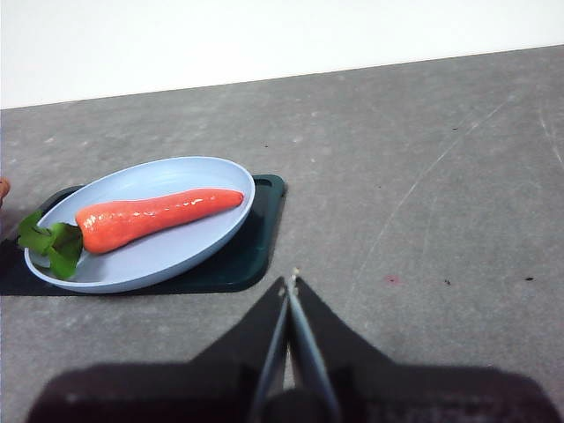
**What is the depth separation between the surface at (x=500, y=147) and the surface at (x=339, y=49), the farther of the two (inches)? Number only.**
11.2

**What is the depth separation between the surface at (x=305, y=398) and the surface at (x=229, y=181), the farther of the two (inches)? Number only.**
12.4

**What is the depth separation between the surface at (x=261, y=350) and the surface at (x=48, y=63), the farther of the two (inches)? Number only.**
26.5

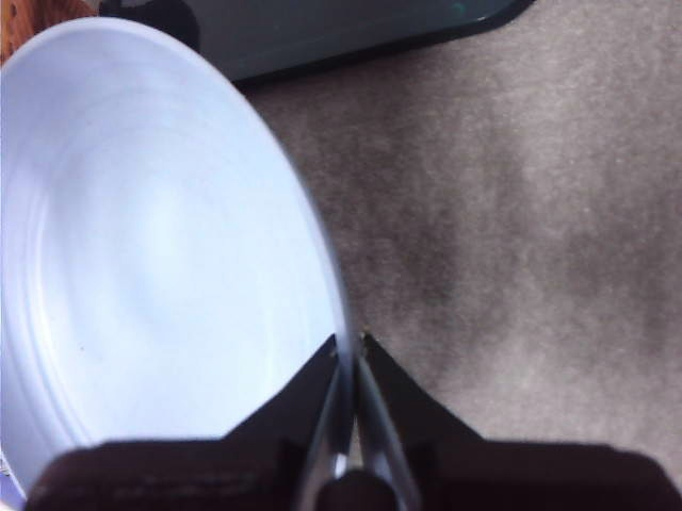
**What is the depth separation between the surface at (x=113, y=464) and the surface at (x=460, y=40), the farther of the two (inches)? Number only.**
5.1

